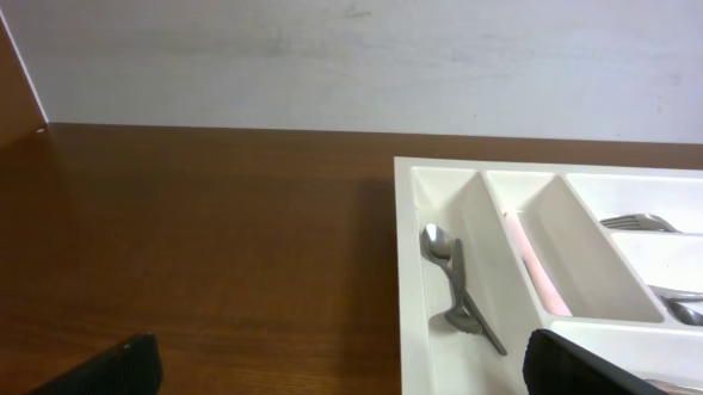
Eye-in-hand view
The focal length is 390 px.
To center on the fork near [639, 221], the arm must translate right.
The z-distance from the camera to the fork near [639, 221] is 40.4 cm.
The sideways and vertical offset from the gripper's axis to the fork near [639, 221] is 30.9 cm right and 11.1 cm down.
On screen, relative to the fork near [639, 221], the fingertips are lower.
